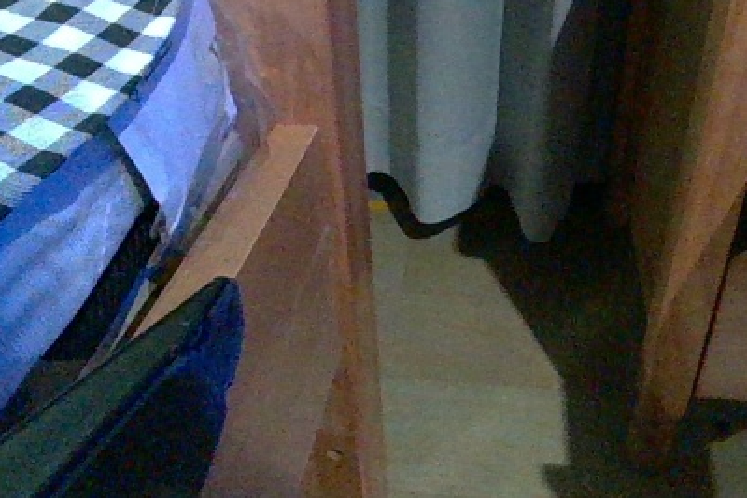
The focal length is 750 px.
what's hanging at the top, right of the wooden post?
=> That's a pale curtain hanging down to near the floor.
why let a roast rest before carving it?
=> Resting lets the juices settle back into the meat so less runs out when you cut it.
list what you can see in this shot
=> A mattress with fabric on it, a wooden bed frame, pale curtains, a light floor, a dark curvy cable-like thing, wooden furniture on the right and a dark object at the lower left.
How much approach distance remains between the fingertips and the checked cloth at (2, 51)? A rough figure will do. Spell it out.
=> Fifteen centimetres.
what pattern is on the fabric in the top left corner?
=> It has a black and white checked pattern.
